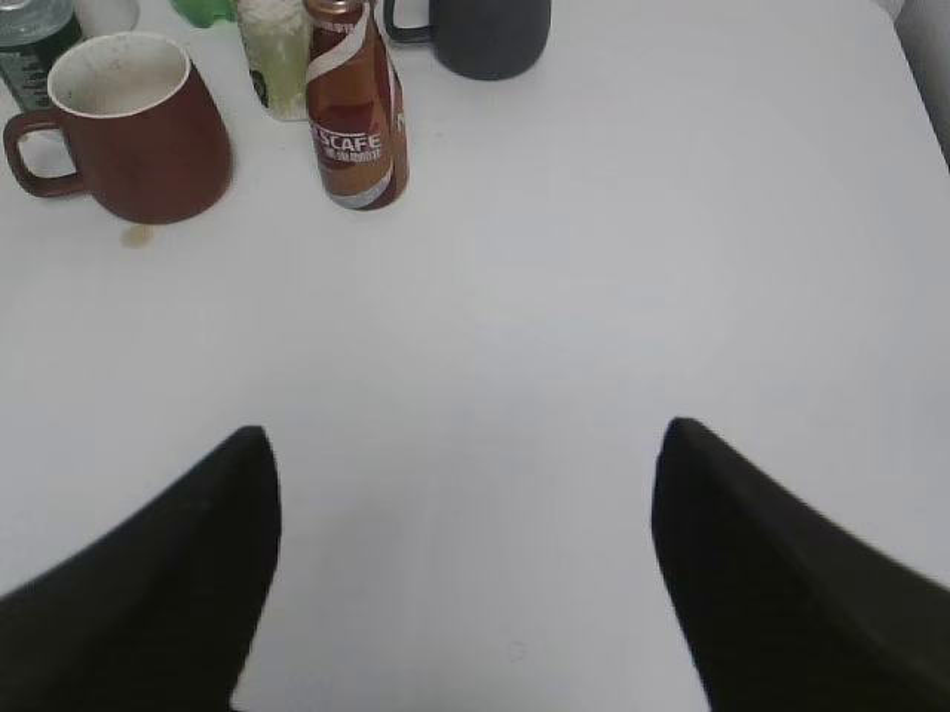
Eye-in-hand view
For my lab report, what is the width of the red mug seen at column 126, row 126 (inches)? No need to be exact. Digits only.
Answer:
5
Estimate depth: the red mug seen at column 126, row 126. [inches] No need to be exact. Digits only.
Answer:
15
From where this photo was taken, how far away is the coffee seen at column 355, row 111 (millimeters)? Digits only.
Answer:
402
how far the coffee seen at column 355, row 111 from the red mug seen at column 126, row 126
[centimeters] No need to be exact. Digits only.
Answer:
12
